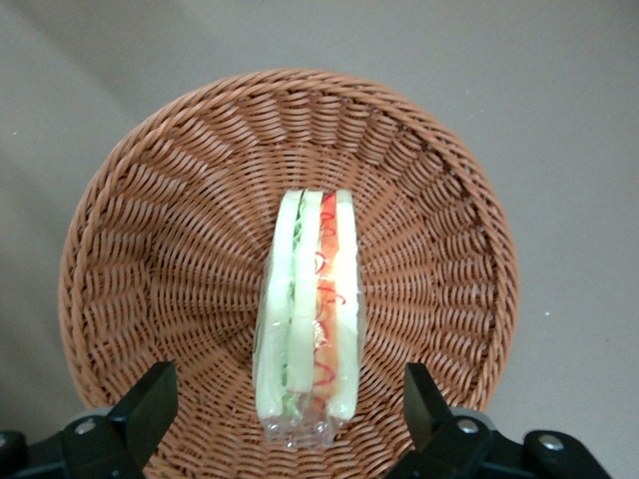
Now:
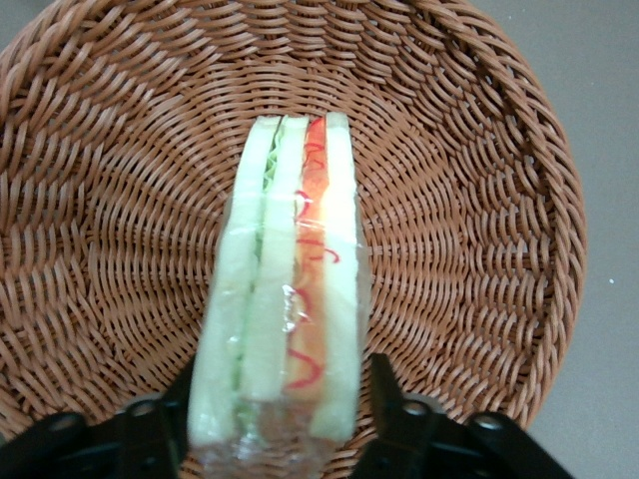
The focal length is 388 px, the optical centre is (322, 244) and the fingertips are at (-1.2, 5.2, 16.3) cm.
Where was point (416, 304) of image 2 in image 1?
[398, 329]
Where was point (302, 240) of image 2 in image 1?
[320, 288]
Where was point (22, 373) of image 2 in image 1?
[108, 375]
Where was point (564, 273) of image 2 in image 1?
[502, 311]
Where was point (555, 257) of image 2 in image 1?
[497, 299]
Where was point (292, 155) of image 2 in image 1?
[312, 223]
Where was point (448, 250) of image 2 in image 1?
[423, 289]
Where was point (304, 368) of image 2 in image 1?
[325, 373]
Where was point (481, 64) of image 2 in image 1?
[446, 163]
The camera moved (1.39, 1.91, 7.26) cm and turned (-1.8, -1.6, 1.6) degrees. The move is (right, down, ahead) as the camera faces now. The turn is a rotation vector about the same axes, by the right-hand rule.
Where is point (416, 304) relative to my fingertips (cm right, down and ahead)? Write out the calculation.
In image 1: (398, 329)
Lens distortion: small
Corrected for the turn = (398, 329) rotated by (1.8, 1.6, -1.6) degrees = (411, 314)
Shift in y = 314 − 304 = 10 px
Pixels from centre = 314 − 244 = 70 px
Depth = (focal length × move down − pixels from centre × move ahead) ÷ shift = (388 × 1.91 − 70 × 7.26) ÷ 10 = (741.08 − 508.2) ÷ 10 = 232.88 ÷ 10 = 23.3 cm
Right of the camera = (x − centre x) × depth ÷ focal length = (416 − 322) × 23.3 ÷ 388 = 5.6 cm
Down from the camera = (y − centre y) × depth ÷ focal length = (304 − 244) × 23.3 ÷ 388 = 3.6 cm
From the fingertips = (right, down, depth) − fingertips = (5.6, 3.6, 23.3) − (-1.2, 5.2, 16.3) = (6.8, -1.6, 7.0) cm
Between the fingers? no
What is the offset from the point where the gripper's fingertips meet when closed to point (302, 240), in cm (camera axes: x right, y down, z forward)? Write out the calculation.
In image 1: (320, 288)
Lens distortion: small
Corrected for the turn = (320, 288) rotated by (1.8, 1.6, -1.6) degrees = (332, 276)
Shift in y = 276 − 240 = 36 px
Pixels from centre = 276 − 244 = 32 px
Depth = (focal length × move down − pixels from centre × move ahead) ÷ shift = (388 × 1.91 − 32 × 7.26) ÷ 36 = (741.08 − 232.32) ÷ 36 = 508.76 ÷ 36 = 14.1 cm
Right of the camera = (x − centre x) × depth ÷ focal length = (302 − 322) × 14.1 ÷ 388 = -0.7 cm
Down from the camera = (y − centre y) × depth ÷ focal length = (240 − 244) × 14.1 ÷ 388 = -0.1 cm
From the fingertips = (right, down, depth) − fingertips = (-0.7, -0.1, 14.1) − (-1.2, 5.2, 16.3) = (0.5, -5.3, -2.2) cm
Between the fingers? no
